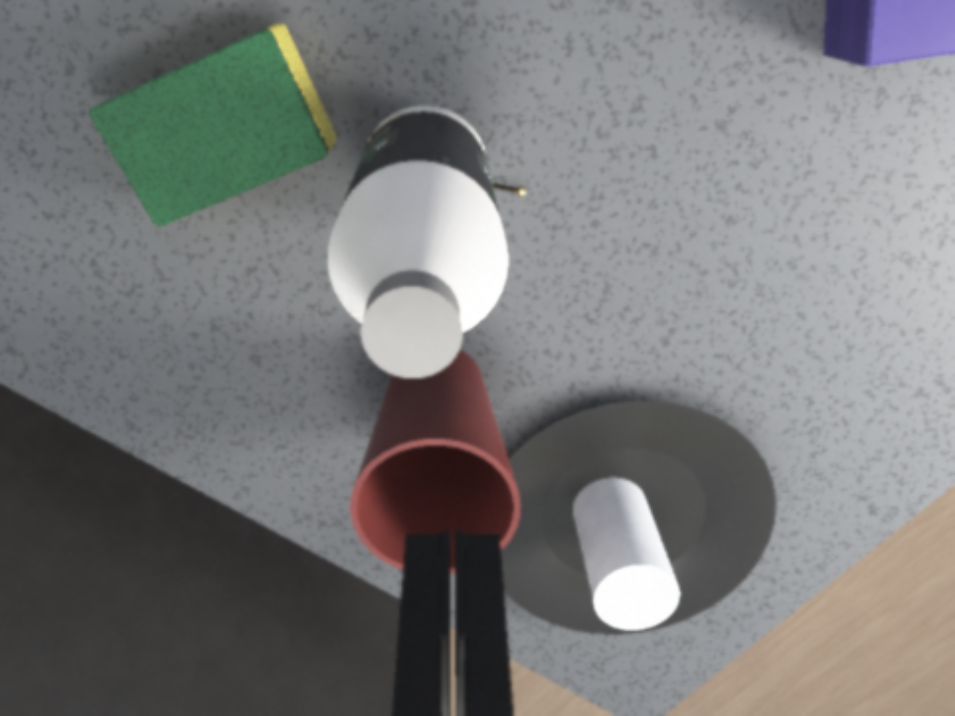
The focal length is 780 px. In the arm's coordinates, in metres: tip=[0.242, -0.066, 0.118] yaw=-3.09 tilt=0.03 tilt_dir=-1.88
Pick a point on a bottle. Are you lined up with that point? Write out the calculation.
Bottle: at (418, 240)
Going straight down, the gripper lands at: (448, 357)
Gap right in the picture ≈ -0.010 m
Gap up in the picture ≈ 0.026 m
Picture right, in the arm's axes = (cos(yaw), sin(yaw)) = (cos(-3.09), sin(-3.09)) = (-0.999, -0.052)
Picture up, in the arm's axes = (-sin(yaw), cos(yaw)) = (0.052, -0.999)
Move = gap right * picture right + gap up * picture up = -0.010 * (-0.999, -0.052) + 0.026 * (0.052, -0.999) = (0.011, -0.025) m
Target = tip + move = (0.242, -0.066) + (0.011, -0.025) = (0.253, -0.091) m
Length of the move = sqrt(0.011^2 + (-0.025)^2) = 0.027 m
Lined up (within 0.02 m)? 0.027 >= 0.02, so no
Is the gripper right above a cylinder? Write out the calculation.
Cylinder: at (623, 554)
Going straight down, the gripper lands at: (448, 357)
Gap right in the picture ≈ 0.094 m
Gap up in the picture ≈ -0.187 m
Picture right, in the arm's axes = (cos(yaw), sin(yaw)) = (cos(-3.09), sin(-3.09)) = (-0.999, -0.052)
Picture up, in the arm's axes = (-sin(yaw), cos(yaw)) = (0.052, -0.999)
Move = gap right * picture right + gap up * picture up = 0.094 * (-0.999, -0.052) + (-0.187) * (0.052, -0.999) = (-0.104, 0.182) m
Target = tip + move = (0.242, -0.066) + (-0.104, 0.182) = (0.138, 0.116) m
Length of the move = sqrt((-0.104)^2 + 0.182^2) = 0.210 m
Lined up (within 0.02 m)? 0.210 >= 0.02, so no
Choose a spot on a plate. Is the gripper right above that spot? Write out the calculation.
Plate: at (677, 481)
Going straight down, the gripper lands at: (448, 357)
Gap right in the picture ≈ 0.142 m
Gap up in the picture ≈ -0.190 m
Picture right, in the arm's axes = (cos(yaw), sin(yaw)) = (cos(-3.09), sin(-3.09)) = (-0.999, -0.052)
Picture up, in the arm's axes = (-sin(yaw), cos(yaw)) = (0.052, -0.999)
Move = gap right * picture right + gap up * picture up = 0.142 * (-0.999, -0.052) + (-0.190) * (0.052, -0.999) = (-0.152, 0.182) m
Target = tip + move = (0.242, -0.066) + (-0.152, 0.182) = (0.090, 0.116) m
Length of the move = sqrt((-0.152)^2 + 0.182^2) = 0.237 m
Lined up (within 0.02 m)? 0.237 >= 0.02, so no
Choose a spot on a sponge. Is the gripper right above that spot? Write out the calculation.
Sponge: at (216, 125)
Going straight down, the gripper lands at: (448, 357)
Gap right in the picture ≈ -0.104 m
Gap up in the picture ≈ 0.038 m
Picture right, in the arm's axes = (cos(yaw), sin(yaw)) = (cos(-3.09), sin(-3.09)) = (-0.999, -0.052)
Picture up, in the arm's axes = (-sin(yaw), cos(yaw)) = (0.052, -0.999)
Move = gap right * picture right + gap up * picture up = -0.104 * (-0.999, -0.052) + 0.038 * (0.052, -0.999) = (0.106, -0.033) m
Target = tip + move = (0.242, -0.066) + (0.106, -0.033) = (0.348, -0.099) m
Length of the move = sqrt(0.106^2 + (-0.033)^2) = 0.111 m
Lined up (within 0.02 m)? 0.111 >= 0.02, so no
